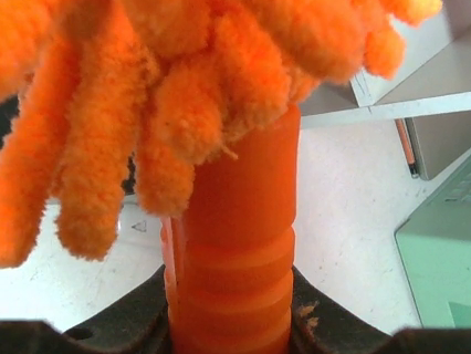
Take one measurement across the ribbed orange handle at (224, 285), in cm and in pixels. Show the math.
Real span ≈ 2.4 cm
Edges: (166, 283), (291, 288)
Span in pixels = √((291 − 166)² + (288 − 283)²) = 125 px
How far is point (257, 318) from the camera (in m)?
0.08
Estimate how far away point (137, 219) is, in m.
0.30
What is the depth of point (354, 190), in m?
0.45
